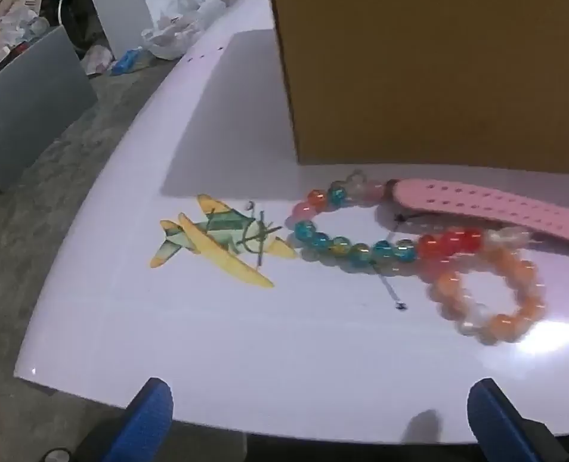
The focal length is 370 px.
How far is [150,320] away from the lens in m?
0.172

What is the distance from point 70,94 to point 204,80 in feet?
4.383

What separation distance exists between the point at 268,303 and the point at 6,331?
99.6 cm

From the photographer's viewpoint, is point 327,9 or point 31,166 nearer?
point 327,9

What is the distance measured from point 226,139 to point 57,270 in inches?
5.57

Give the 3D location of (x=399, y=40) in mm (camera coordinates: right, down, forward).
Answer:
(65, -116, 190)

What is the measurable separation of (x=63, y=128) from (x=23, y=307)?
0.832 m

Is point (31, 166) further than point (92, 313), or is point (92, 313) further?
point (31, 166)

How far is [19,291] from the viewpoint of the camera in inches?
32.98

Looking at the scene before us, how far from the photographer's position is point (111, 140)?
1158mm

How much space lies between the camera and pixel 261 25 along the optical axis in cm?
37.6

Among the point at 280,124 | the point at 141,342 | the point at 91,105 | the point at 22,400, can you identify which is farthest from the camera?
the point at 91,105

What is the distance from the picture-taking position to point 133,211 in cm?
21.6

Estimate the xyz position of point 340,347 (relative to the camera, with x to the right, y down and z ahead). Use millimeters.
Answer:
(24, 50, 150)

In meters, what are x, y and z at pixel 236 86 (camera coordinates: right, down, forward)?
(-0.041, -0.122, 0.290)

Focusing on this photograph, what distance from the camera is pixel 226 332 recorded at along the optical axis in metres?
0.162

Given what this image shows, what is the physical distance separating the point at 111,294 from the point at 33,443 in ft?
2.458

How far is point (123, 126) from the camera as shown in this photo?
1.198 m

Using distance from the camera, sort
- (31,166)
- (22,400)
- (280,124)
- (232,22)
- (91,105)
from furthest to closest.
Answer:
(91,105)
(31,166)
(22,400)
(232,22)
(280,124)

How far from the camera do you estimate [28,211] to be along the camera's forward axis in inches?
40.63

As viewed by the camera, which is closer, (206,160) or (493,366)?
(493,366)

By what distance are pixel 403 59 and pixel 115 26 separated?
182.6cm

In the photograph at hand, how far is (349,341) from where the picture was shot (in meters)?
0.151
